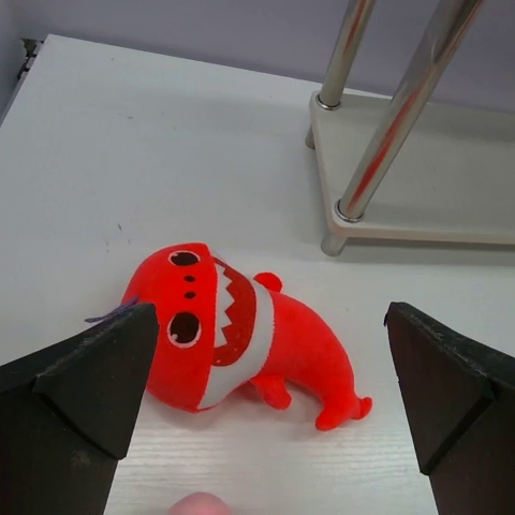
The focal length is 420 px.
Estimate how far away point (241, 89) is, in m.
0.56
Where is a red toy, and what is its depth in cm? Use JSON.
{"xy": [232, 332], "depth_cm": 30.1}
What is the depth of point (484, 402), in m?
0.08
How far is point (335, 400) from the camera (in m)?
0.34
